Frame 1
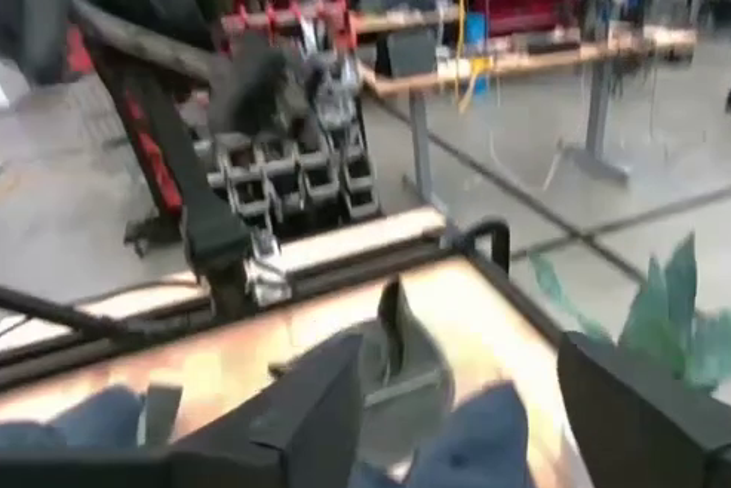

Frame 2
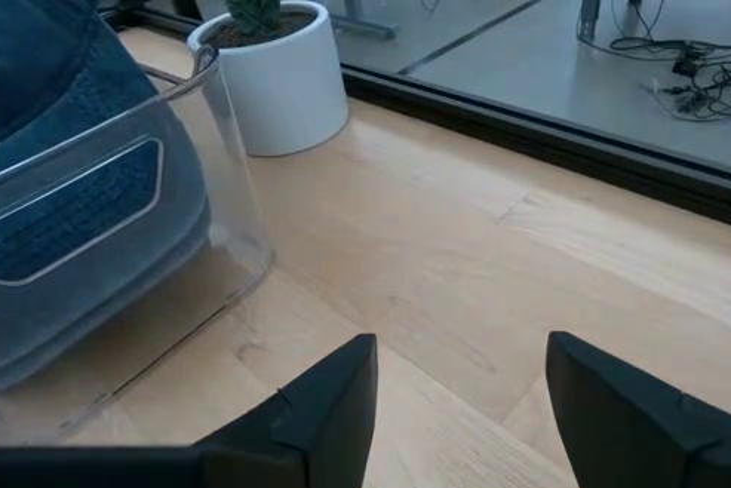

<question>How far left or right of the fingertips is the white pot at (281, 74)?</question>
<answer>left: 9.4 centimetres</answer>
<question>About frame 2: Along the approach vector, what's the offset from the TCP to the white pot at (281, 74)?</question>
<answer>23.0 centimetres</answer>
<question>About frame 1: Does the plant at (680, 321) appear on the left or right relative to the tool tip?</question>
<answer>right</answer>
